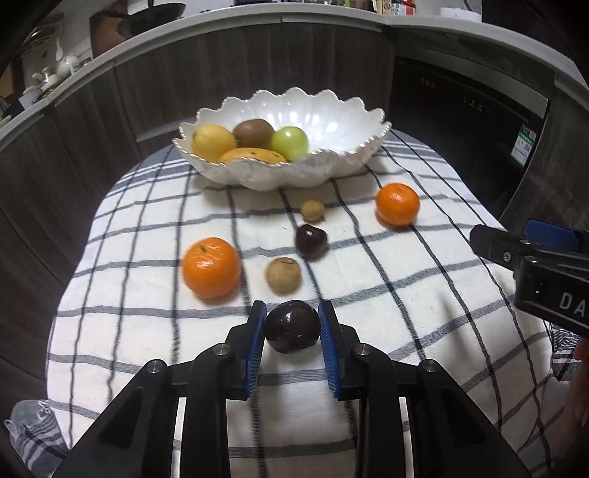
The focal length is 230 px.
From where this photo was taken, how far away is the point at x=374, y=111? It's about 27.3cm away.
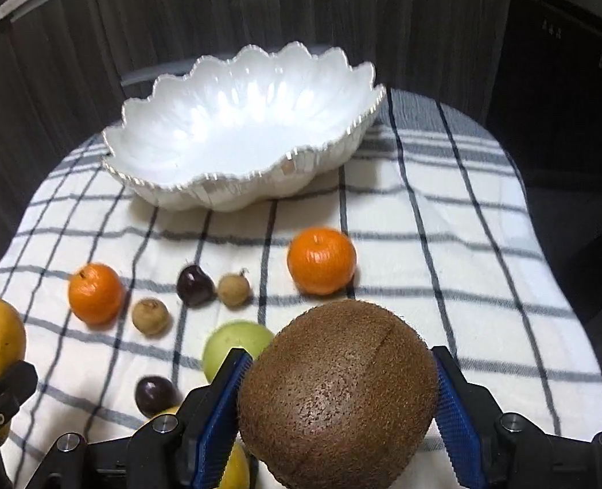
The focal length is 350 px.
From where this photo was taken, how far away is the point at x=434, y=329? It's about 21.7cm away.
